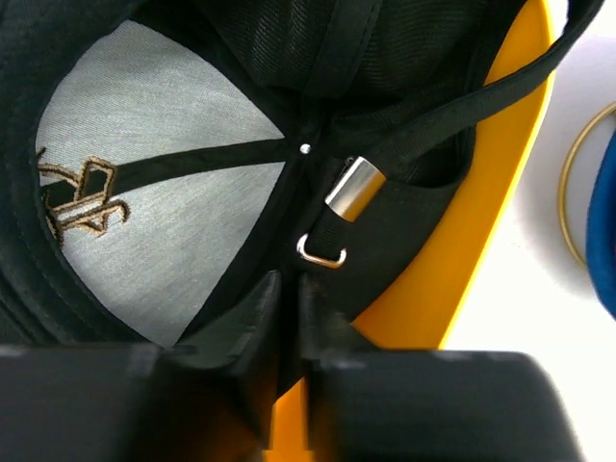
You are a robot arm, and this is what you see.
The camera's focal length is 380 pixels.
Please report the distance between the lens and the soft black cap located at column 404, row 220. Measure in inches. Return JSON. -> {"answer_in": 5.9}
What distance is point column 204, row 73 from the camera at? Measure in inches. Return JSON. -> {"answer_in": 6.9}
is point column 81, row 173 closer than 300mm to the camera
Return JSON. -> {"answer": true}
